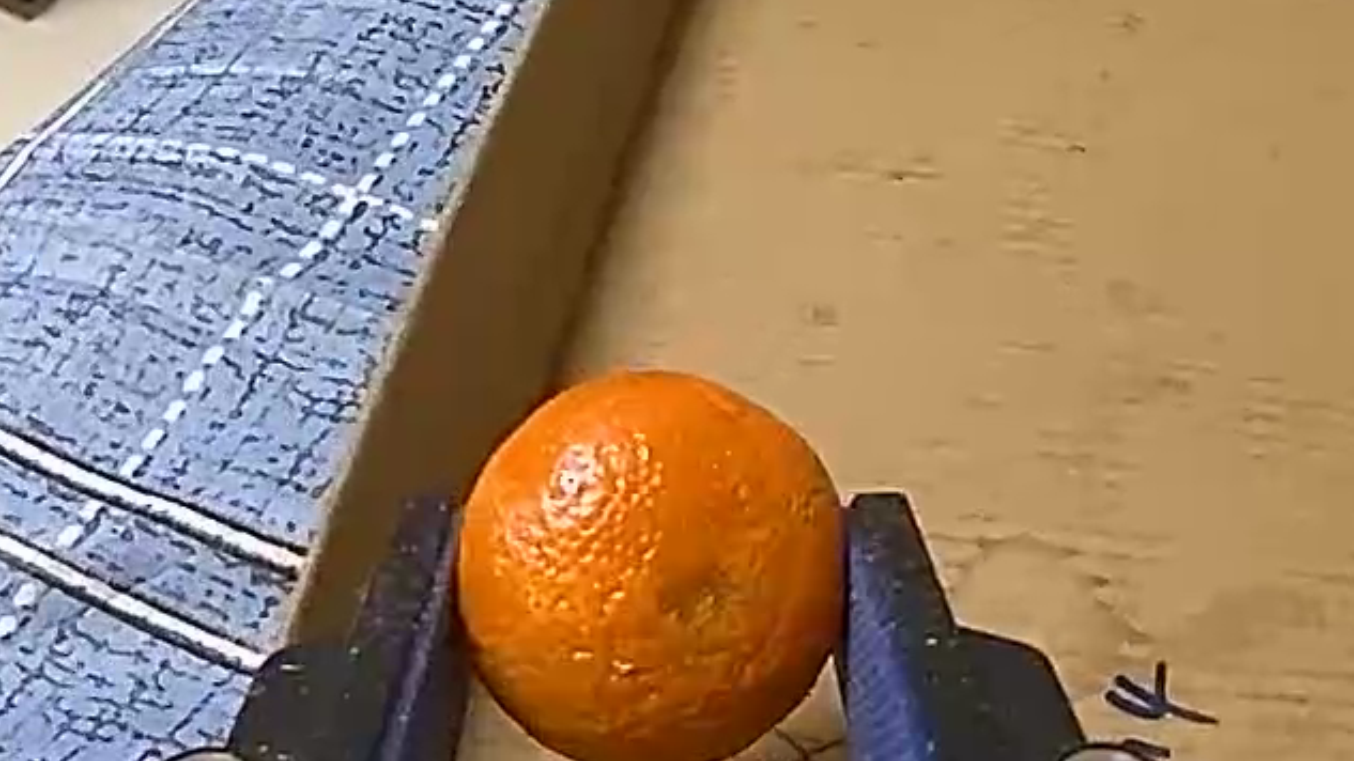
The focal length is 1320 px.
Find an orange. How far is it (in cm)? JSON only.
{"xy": [644, 539], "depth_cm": 10.3}
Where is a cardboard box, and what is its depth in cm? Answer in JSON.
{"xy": [1216, 191], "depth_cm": 22.4}
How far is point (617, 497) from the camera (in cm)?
10.5
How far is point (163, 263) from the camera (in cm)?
20.8
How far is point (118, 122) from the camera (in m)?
0.235
